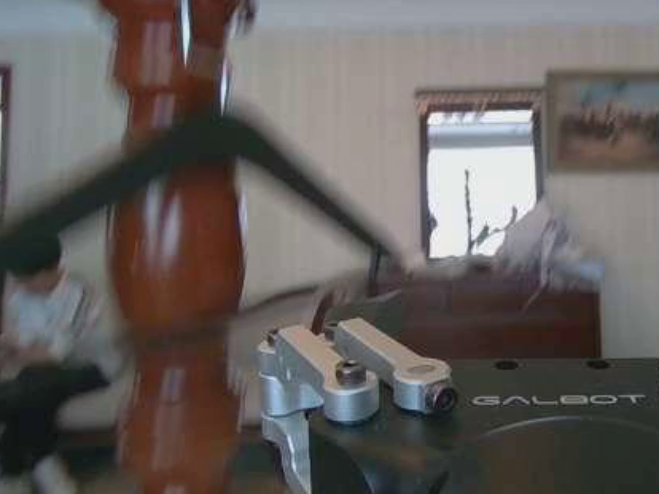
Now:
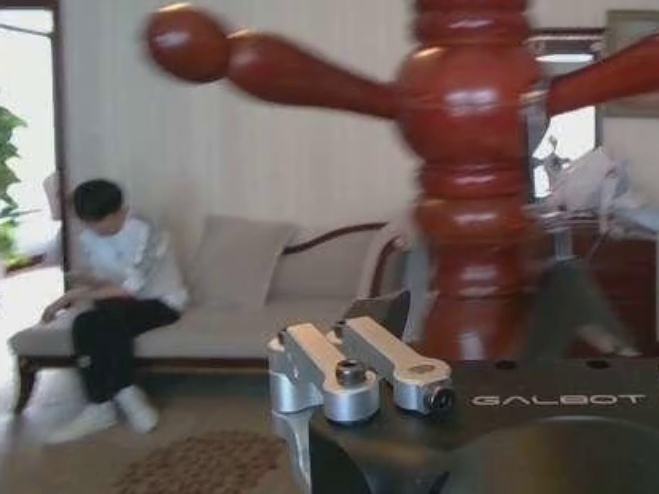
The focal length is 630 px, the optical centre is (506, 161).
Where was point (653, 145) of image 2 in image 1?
[595, 200]
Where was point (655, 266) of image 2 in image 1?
[598, 316]
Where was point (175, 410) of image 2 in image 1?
[97, 484]
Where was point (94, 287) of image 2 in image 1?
[19, 352]
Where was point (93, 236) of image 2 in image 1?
[23, 299]
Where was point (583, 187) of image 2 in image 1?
[525, 240]
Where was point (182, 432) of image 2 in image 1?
out of view
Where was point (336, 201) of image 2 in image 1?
[282, 262]
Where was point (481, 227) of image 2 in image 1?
[159, 84]
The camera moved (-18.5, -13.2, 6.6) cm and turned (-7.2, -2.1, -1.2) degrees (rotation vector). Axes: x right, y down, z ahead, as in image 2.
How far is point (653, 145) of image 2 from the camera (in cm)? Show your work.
In image 1: (595, 200)
Lens distortion: small
With the camera's turn undone = (595, 200) rotated by (7.2, 2.1, 1.2) degrees = (619, 123)
Parallax in x = 619 - 653 = -34 px
Pixels from centre = 619 - 506 = 113 px
Depth = (focal length * move right - pixels from centre * move ahead) / parallax = (630 * (-18.5) - 113 * 6.6) / (-34) = (-11655 - 745.8) / (-34) = -12400.8 / (-34) = 364.7 cm
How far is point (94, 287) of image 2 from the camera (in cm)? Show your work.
In image 1: (19, 352)
Lens distortion: too large to triangulate
Depth ~ 278.5 cm
